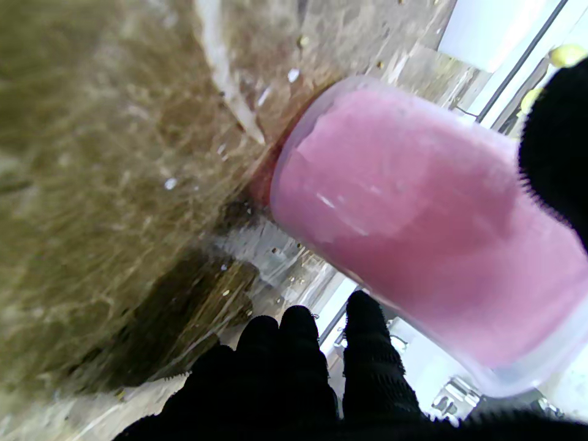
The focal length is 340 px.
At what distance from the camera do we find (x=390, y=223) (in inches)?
3.17

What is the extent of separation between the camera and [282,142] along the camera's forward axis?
0.319 feet

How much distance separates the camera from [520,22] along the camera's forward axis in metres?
0.15

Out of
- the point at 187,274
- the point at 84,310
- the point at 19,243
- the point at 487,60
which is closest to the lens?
the point at 19,243

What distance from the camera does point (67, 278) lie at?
0.06 meters

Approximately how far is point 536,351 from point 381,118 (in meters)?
0.07

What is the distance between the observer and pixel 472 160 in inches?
3.08

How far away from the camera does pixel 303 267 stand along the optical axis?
0.21 m

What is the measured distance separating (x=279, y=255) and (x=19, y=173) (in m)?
0.11

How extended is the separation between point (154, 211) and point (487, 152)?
3.06 inches

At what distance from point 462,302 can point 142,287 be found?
7.7 centimetres

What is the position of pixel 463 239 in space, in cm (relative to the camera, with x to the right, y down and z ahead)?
(3.9, 0.4, 7.5)

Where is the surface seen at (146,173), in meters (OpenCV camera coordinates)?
(-0.028, -0.009, 0.064)

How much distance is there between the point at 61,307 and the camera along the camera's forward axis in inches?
2.61

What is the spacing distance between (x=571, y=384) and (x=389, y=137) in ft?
1.37

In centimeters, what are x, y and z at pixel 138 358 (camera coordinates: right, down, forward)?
(-4.7, 4.1, 10.2)

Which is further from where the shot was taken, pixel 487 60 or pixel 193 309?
pixel 487 60

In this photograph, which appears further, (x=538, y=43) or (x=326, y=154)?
(x=538, y=43)

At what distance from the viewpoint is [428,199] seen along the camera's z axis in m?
0.08

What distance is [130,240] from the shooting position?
0.07m

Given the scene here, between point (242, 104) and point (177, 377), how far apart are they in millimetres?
115

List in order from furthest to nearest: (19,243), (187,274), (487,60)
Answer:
(487,60) > (187,274) > (19,243)

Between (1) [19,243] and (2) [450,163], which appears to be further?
(2) [450,163]
